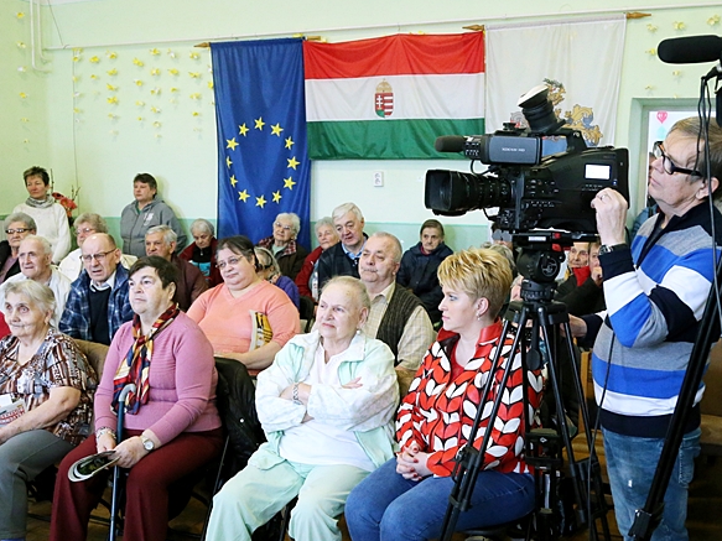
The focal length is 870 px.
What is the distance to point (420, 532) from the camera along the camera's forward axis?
2385 millimetres

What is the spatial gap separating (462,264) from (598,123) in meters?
4.06

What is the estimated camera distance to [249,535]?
2.81 metres

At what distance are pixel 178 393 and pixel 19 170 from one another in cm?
590

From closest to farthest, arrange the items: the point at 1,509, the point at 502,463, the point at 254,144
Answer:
1. the point at 502,463
2. the point at 1,509
3. the point at 254,144

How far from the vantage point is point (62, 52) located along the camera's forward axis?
27.7 feet

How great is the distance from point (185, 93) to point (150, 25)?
0.68 m

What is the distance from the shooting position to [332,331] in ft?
9.68

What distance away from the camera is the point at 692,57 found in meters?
1.37

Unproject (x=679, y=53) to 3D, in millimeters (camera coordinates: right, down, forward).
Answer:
(513, -349, 1387)

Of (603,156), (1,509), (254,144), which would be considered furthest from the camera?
(254,144)

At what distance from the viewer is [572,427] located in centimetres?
242

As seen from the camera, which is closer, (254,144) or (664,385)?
(664,385)

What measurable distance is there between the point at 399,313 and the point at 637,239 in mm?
1647

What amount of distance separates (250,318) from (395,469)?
1.55 meters

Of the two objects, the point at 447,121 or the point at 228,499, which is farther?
the point at 447,121

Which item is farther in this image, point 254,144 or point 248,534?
point 254,144

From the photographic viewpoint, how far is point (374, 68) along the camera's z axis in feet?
22.9

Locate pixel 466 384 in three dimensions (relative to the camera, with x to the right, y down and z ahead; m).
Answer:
(0.31, 0.34, 2.54)

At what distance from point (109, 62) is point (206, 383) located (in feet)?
19.0

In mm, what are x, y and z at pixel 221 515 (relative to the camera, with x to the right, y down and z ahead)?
(-447, 787, 2796)

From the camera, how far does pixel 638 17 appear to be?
20.0 feet

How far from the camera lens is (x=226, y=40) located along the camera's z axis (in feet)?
24.9
